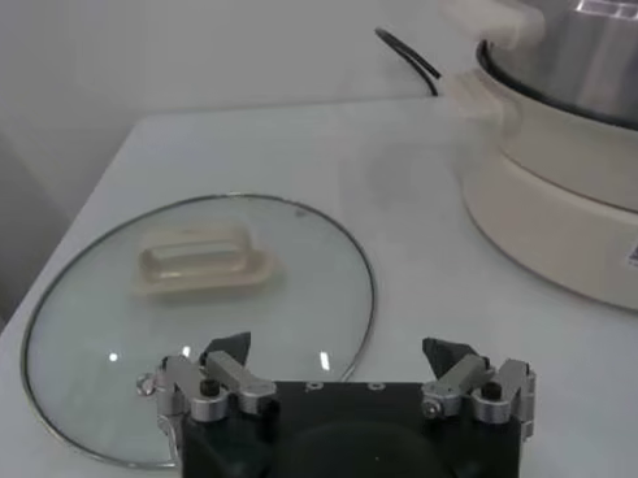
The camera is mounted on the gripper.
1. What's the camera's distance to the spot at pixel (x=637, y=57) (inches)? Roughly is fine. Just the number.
10
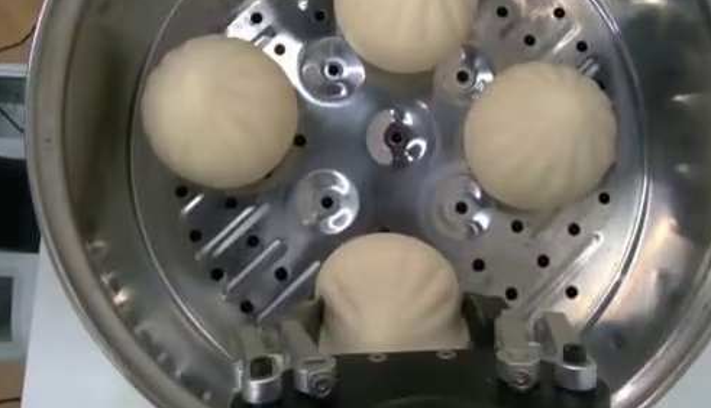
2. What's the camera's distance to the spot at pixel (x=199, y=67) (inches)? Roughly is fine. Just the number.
9
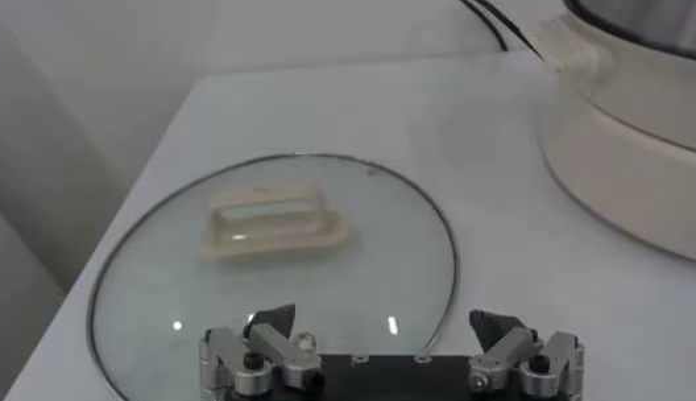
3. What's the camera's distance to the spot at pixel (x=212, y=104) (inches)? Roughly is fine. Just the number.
23
